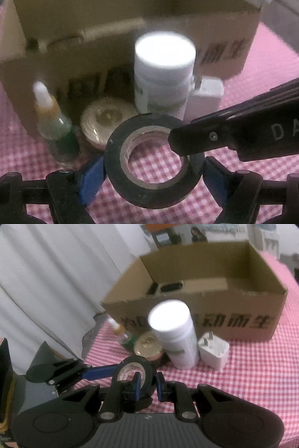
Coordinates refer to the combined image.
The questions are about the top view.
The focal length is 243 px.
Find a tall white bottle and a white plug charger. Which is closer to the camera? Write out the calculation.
Tall white bottle: pixel (163, 72), depth ≈ 18.8 cm
White plug charger: pixel (203, 99), depth ≈ 25.7 cm
Comparison: 18.8 < 25.7
Closer to the camera: tall white bottle
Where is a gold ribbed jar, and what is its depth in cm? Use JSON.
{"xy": [106, 123], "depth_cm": 22.5}
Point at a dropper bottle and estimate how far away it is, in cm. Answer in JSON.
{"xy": [54, 129], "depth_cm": 20.1}
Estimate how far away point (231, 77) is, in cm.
34.4
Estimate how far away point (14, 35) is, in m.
0.274
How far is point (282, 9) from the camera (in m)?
0.644
